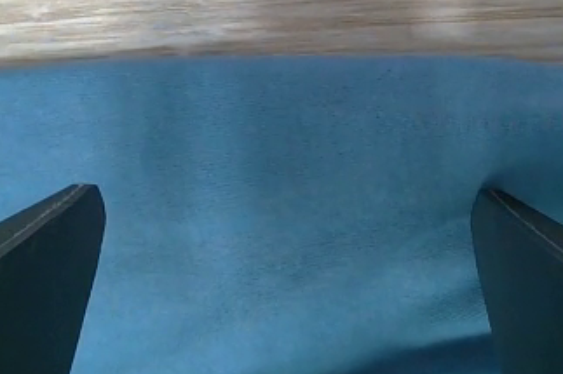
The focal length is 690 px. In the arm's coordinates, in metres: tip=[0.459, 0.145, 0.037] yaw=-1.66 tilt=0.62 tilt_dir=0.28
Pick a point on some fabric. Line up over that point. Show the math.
Fabric: at (286, 373)
Where the gripper would land: (303, 176)
Gap right in the picture ≈ -0.005 m
Gap up in the picture ≈ -0.060 m
Picture right, in the arm's axes = (cos(yaw), sin(yaw)) = (cos(-1.66), sin(-1.66)) = (-0.089, -0.996)
Picture up, in the arm's axes = (-sin(yaw), cos(yaw)) = (0.996, -0.089)
Move = gap right × picture right + gap up × picture up = -0.005 × (-0.089, -0.996) + (-0.060) × (0.996, -0.089) = (-0.059, 0.010) m
New position = tip + move = (0.459, 0.145) + (-0.059, 0.010) = (0.400, 0.155) m
Distance to move = √((-0.059)² + 0.010²) = 0.060 m
Lined up before the move (within 0.02 m)? 0.060 ≥ 0.02, so no
